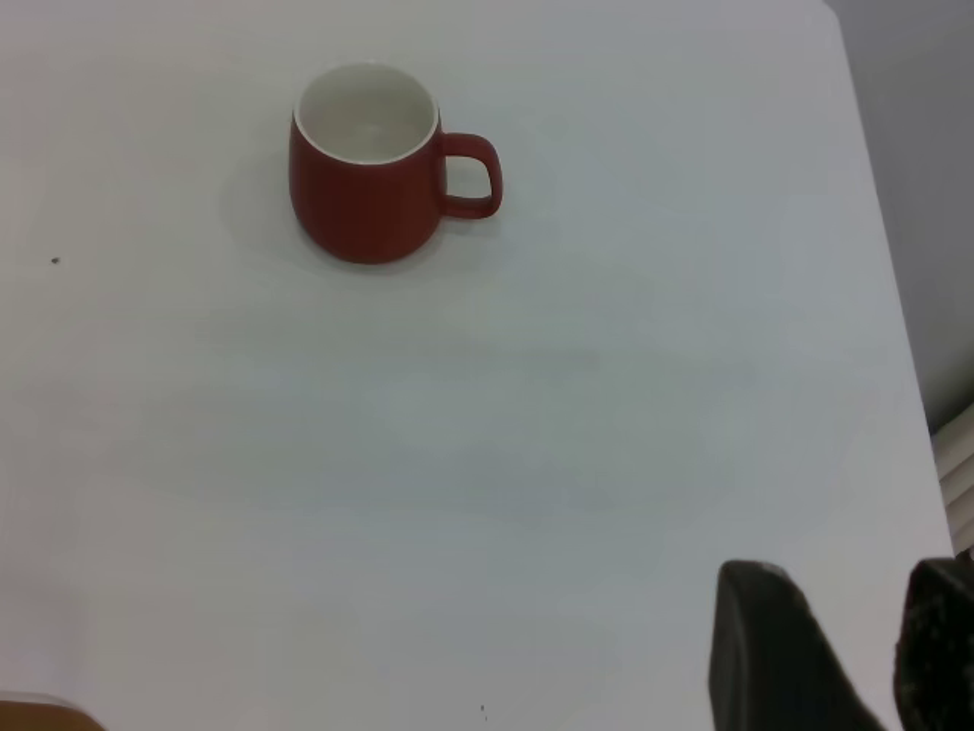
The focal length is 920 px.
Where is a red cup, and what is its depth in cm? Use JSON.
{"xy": [367, 191], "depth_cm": 50.1}
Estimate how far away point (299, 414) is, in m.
0.511
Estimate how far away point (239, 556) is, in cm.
46.9
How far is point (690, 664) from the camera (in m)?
0.460
